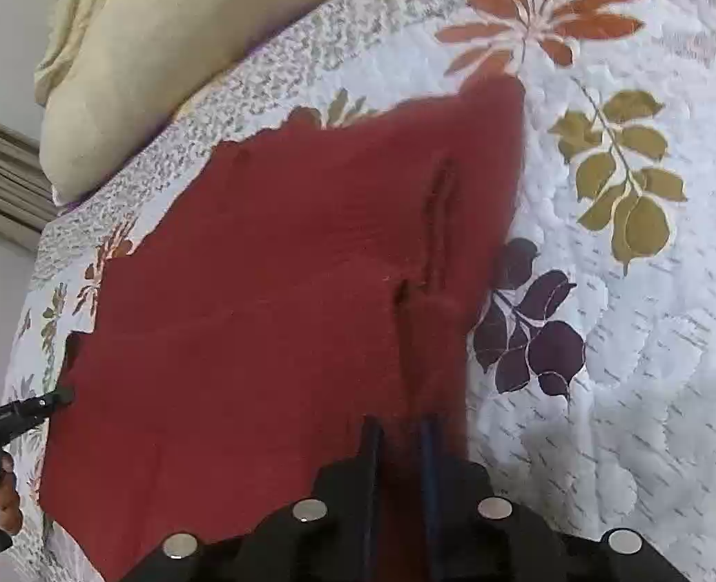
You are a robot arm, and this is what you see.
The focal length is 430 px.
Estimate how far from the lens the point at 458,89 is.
Roughly 22.6 centimetres
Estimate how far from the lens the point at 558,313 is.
Roughly 13.3 centimetres
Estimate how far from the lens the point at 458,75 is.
Roughly 23.2 centimetres
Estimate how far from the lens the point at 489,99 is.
Roughly 19.3 centimetres
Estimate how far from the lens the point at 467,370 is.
Roughly 15.2 centimetres
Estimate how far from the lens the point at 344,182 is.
Roughly 24.2 centimetres
